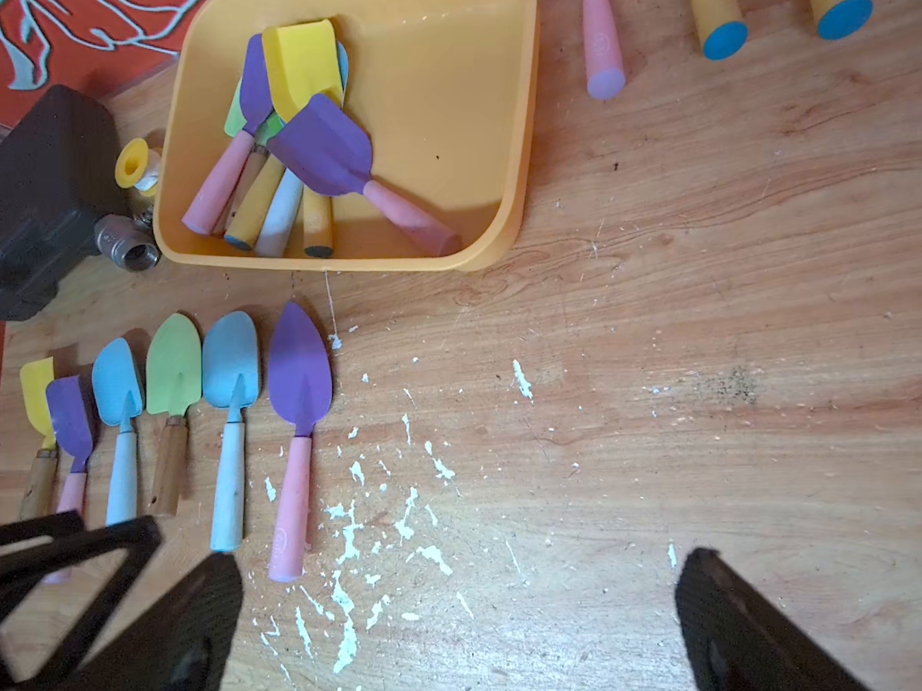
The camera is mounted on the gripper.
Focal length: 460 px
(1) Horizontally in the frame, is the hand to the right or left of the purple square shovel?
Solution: right
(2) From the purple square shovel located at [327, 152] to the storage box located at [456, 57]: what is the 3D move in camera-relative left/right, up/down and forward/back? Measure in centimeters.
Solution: right 11.7 cm, up 7.1 cm and back 1.5 cm
